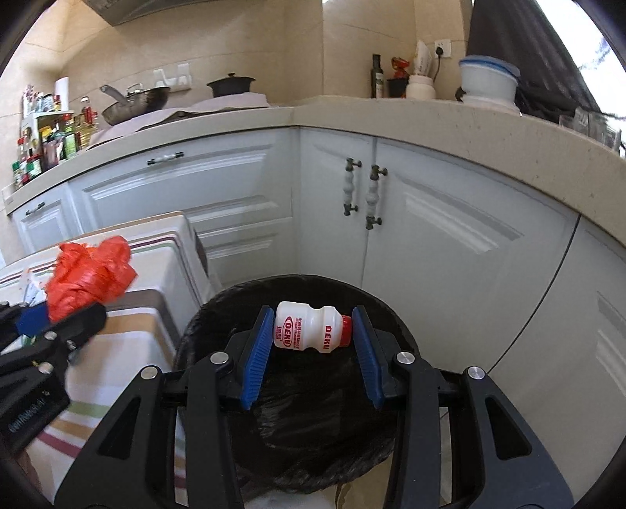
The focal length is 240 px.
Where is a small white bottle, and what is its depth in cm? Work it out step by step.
Location: (301, 327)
Edges: (311, 347), (315, 309)
Apparent size = sqrt((315 - 311)^2 + (347 - 309)^2) = 38 px
Actual size: about 1.9 cm
Distance from the camera = focal length * actual size / apparent size = 240 * 1.9 / 38 = 12.0 cm
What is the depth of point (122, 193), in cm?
56.2
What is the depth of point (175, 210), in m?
0.67
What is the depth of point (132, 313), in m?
0.18
